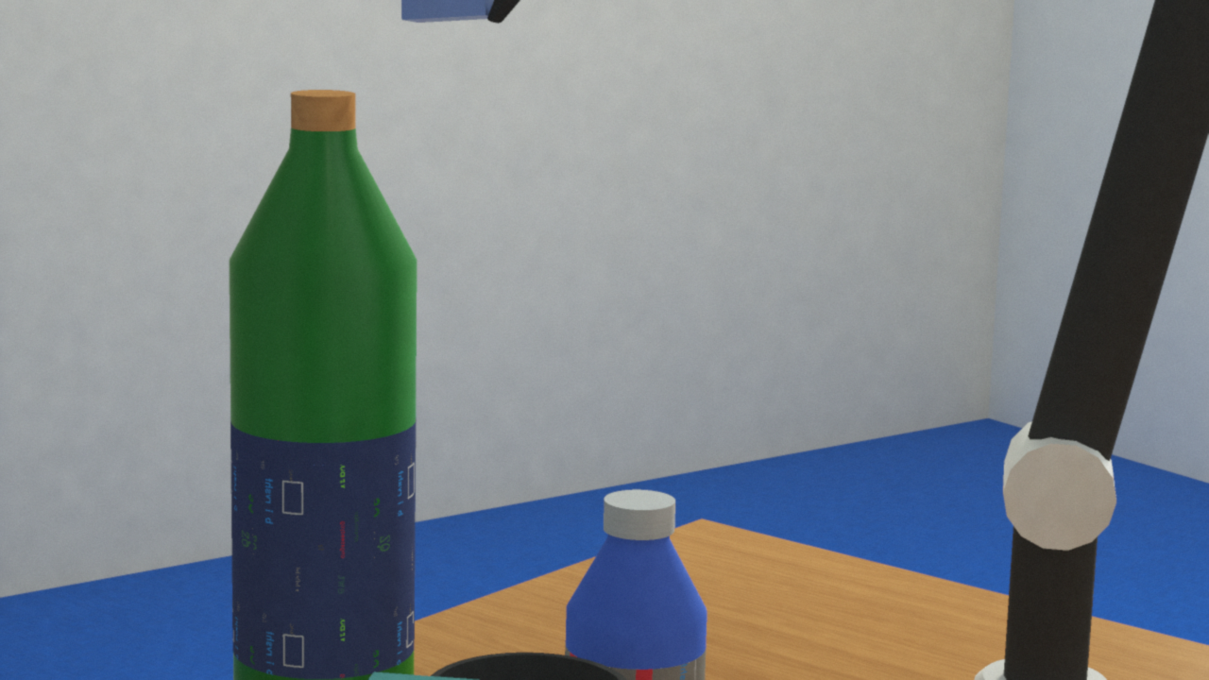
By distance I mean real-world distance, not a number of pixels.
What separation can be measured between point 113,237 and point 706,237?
134.6 centimetres

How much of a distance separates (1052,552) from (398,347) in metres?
0.323

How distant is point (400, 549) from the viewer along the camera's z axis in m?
1.089

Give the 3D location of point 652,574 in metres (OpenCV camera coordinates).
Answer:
(0.020, 0.097, 0.952)

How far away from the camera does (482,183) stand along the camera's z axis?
4467 millimetres

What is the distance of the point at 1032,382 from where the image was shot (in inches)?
209.92

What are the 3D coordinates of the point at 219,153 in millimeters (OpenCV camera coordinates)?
(-691, -335, 4116)

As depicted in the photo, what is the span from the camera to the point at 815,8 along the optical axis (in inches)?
192.70

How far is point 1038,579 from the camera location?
1.090 m

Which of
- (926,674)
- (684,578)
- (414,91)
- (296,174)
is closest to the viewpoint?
(684,578)

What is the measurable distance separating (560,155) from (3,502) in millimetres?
1294

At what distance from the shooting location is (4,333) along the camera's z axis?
3.936 metres

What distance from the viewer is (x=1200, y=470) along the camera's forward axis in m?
4.963

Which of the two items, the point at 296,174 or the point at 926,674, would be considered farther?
the point at 926,674

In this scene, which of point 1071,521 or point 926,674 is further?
point 926,674

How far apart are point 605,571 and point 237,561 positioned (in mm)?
220

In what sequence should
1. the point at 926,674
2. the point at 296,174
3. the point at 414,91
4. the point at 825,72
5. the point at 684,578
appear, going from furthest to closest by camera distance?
the point at 825,72, the point at 414,91, the point at 926,674, the point at 296,174, the point at 684,578

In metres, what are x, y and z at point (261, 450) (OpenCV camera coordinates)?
(-0.159, 0.051, 1.063)

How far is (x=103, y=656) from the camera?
3.750 m

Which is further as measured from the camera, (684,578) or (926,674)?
(926,674)

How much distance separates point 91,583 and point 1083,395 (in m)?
3.278

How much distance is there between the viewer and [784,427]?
507.0 cm

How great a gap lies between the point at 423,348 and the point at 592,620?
11.565 ft
